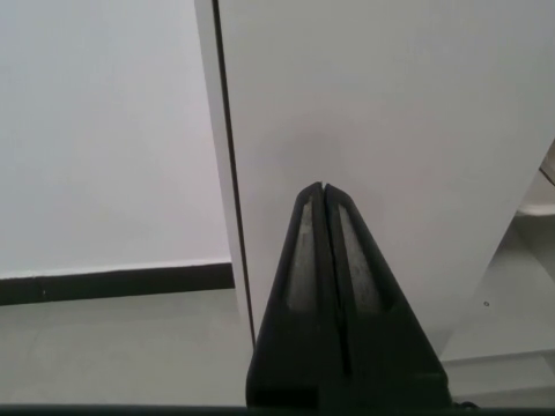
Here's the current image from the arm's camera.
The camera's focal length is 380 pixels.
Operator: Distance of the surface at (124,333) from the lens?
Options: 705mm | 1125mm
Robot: 705mm
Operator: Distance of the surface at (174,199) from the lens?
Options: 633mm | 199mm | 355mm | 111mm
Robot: 633mm
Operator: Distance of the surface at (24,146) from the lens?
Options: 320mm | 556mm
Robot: 556mm
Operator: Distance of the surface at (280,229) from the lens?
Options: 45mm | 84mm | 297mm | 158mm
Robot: 297mm
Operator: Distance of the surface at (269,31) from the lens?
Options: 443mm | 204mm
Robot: 204mm
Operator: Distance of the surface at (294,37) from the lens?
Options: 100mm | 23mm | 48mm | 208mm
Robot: 208mm
